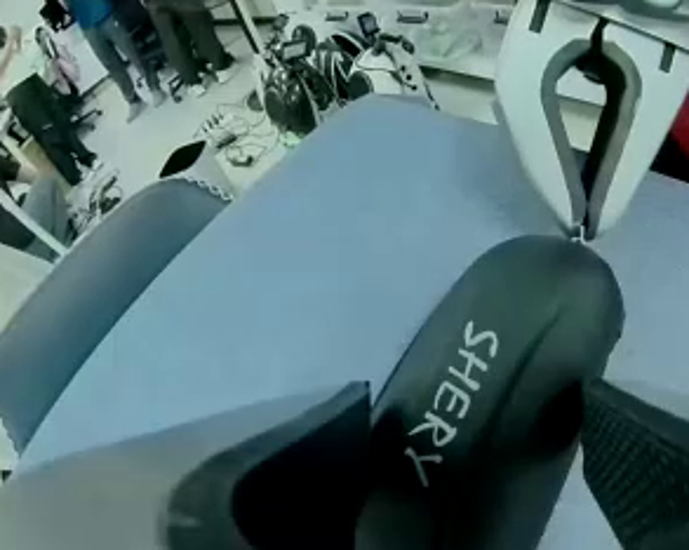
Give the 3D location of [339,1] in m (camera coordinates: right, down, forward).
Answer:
(-0.121, -1.418, 1.588)

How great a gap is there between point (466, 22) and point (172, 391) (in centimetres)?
160.8

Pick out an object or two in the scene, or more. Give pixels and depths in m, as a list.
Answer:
- case [480, 405]: 0.091 m

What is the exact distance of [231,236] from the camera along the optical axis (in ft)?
0.84

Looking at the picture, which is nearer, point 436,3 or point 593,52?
point 593,52

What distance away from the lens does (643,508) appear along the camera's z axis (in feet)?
0.18

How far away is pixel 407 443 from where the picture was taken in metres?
0.09

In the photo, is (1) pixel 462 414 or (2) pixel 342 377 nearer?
(1) pixel 462 414

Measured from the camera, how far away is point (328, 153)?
264 mm

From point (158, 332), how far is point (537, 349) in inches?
8.91

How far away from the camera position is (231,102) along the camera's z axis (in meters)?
2.45

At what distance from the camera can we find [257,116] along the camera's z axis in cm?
218.3

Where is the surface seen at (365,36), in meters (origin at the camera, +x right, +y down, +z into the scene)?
(0.029, -0.917, 1.212)

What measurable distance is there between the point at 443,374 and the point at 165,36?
3.56m

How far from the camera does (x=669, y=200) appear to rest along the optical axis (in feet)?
0.46

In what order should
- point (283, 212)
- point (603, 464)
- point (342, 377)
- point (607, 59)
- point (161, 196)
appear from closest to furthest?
point (603, 464) < point (607, 59) < point (342, 377) < point (283, 212) < point (161, 196)

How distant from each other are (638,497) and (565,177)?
0.12 meters

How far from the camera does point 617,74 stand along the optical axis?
10.6cm
